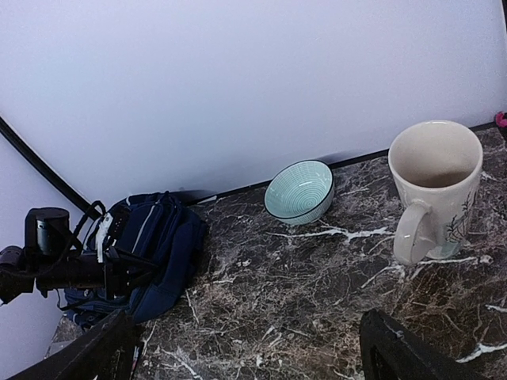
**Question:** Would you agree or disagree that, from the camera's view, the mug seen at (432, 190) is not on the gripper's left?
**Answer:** agree

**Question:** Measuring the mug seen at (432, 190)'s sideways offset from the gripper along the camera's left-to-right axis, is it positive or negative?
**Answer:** positive

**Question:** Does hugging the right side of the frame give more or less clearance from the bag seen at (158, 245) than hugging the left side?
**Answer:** more

